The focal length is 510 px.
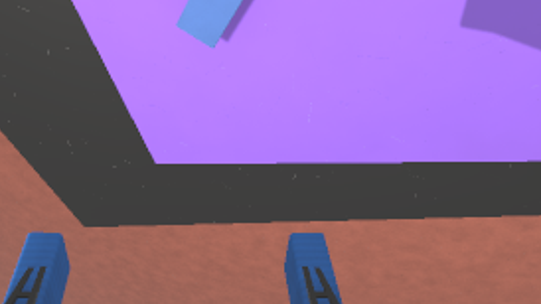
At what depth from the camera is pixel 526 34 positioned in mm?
379

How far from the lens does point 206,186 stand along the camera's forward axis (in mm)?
568

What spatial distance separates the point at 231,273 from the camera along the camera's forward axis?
2.165m

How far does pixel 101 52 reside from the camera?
46.2 centimetres

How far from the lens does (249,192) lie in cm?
55.9

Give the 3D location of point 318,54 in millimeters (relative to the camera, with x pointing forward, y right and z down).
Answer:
(420, 34, -74)

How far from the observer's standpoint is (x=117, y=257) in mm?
2307

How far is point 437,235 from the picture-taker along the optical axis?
1706mm

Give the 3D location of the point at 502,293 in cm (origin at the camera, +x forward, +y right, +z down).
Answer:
(184.0, 79.4, 50.2)

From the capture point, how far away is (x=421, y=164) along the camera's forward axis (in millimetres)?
480

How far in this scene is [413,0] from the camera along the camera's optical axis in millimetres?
377
